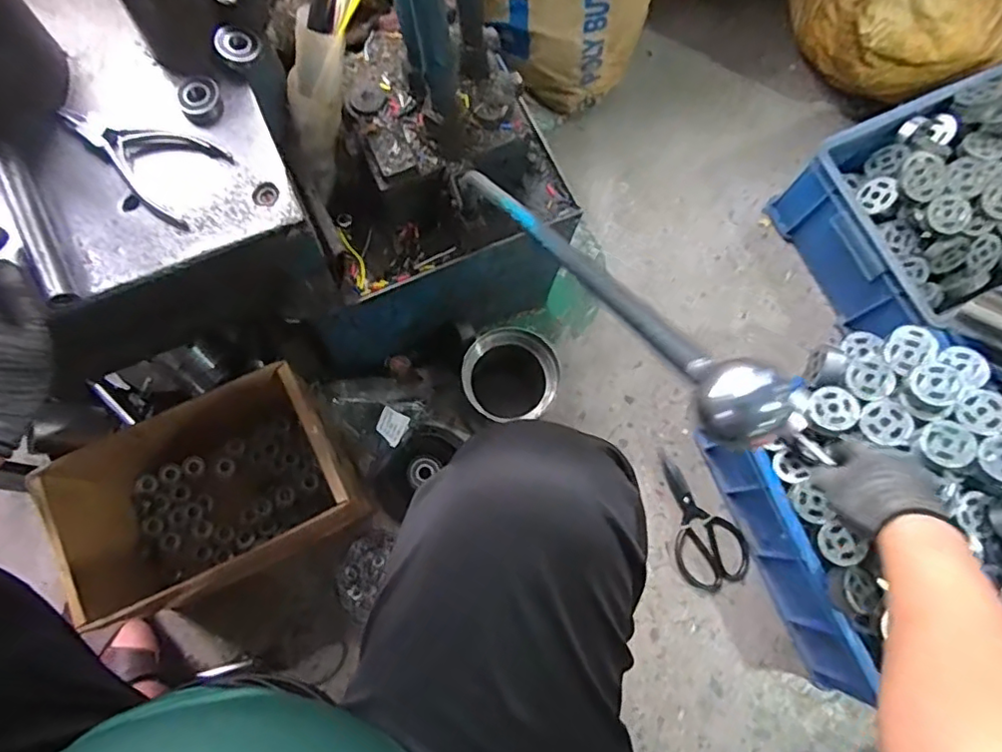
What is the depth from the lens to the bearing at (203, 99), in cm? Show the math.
Opposite edges: (201, 77), (201, 127)
Actual size across the view ≈ 4.0 cm
Apparent size = 127 − 77 = 50 px
Focal length ≈ 590 px
Depth = focal length × actual size ÷ apparent size = 590 × 4.0 ÷ 50 = 47.2 cm
